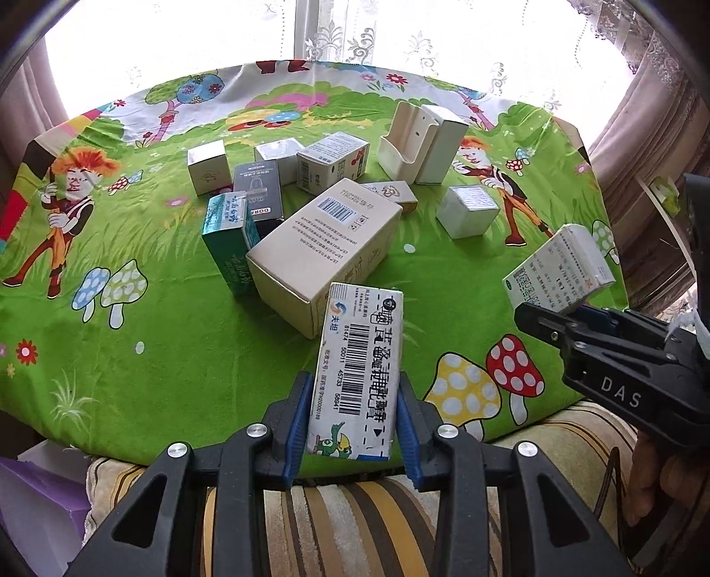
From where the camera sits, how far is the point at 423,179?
26.5 cm

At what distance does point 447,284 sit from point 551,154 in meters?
0.342

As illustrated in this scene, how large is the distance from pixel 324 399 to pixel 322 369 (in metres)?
0.012

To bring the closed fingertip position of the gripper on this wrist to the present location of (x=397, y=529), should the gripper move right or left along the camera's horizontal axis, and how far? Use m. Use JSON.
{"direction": "right", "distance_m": 0.023}

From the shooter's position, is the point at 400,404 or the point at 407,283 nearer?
the point at 400,404

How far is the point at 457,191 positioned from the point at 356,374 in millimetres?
192

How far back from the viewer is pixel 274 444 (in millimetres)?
75

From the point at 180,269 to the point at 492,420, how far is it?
26.7 cm

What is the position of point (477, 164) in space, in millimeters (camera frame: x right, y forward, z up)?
(184, 327, 207)

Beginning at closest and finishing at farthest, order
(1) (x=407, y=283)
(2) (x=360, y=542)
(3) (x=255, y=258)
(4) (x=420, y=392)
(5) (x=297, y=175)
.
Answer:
(2) (x=360, y=542), (3) (x=255, y=258), (4) (x=420, y=392), (1) (x=407, y=283), (5) (x=297, y=175)

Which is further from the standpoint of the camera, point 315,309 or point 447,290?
point 447,290

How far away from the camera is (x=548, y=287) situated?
0.133m

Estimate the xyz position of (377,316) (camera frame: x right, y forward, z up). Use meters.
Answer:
(0.011, 0.115, -0.004)

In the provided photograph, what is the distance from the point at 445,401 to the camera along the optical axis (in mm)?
168

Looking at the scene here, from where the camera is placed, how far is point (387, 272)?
21.1 centimetres

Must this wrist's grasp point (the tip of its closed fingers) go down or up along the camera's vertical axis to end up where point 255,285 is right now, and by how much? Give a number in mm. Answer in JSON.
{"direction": "up", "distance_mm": 49}

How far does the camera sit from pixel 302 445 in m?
0.087

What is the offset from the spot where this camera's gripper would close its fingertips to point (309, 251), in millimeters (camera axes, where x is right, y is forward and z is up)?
(-23, 19, 66)

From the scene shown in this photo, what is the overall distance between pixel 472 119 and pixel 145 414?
62.9 centimetres

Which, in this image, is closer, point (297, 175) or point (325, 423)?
point (325, 423)

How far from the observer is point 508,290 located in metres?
0.167

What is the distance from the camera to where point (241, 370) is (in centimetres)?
16.4

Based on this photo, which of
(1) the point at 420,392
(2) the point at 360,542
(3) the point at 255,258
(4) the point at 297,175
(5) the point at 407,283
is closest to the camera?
(2) the point at 360,542

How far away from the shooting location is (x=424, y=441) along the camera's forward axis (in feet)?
0.245

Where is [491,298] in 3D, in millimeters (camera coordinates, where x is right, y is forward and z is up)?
(121, 212, 7)

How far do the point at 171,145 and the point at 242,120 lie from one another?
118mm

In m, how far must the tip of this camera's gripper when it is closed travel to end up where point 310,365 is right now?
0.048
